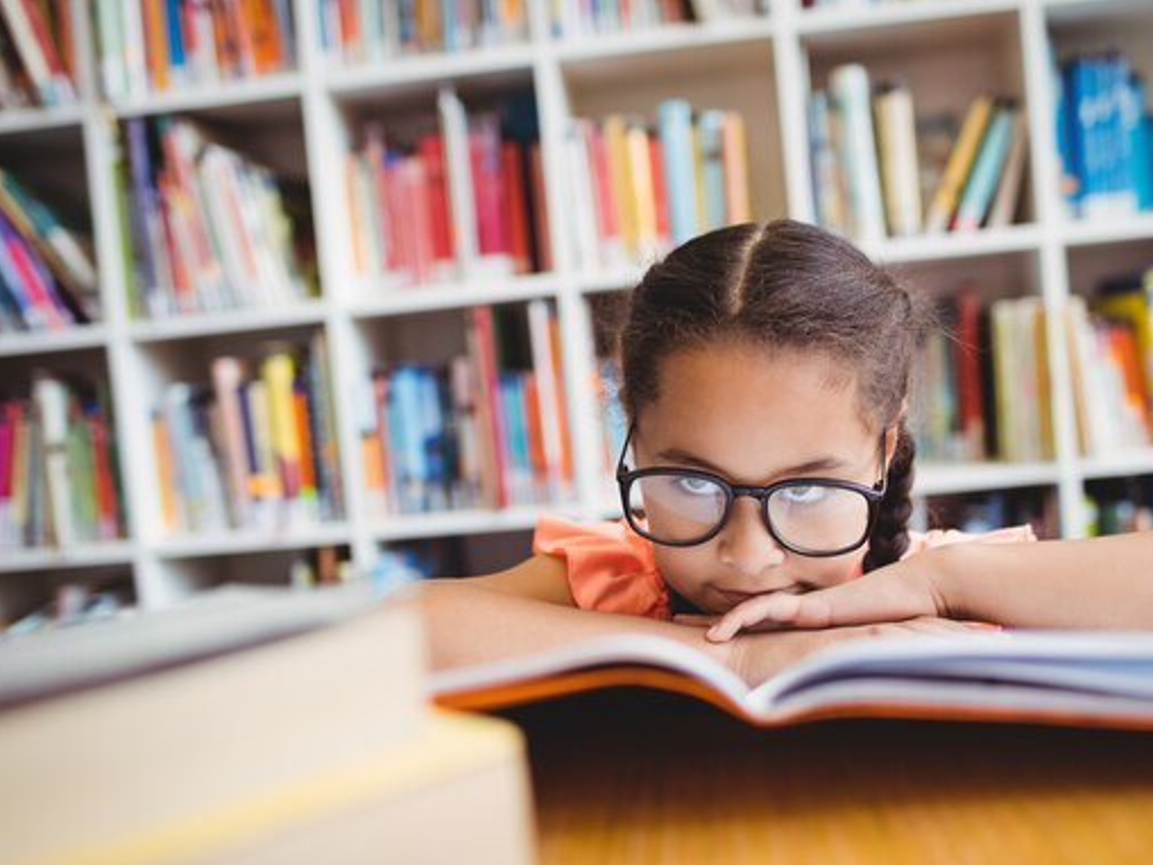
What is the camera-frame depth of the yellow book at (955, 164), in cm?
180.2
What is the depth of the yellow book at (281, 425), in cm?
190.4
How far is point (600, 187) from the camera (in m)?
1.837
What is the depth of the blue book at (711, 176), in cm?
181.7
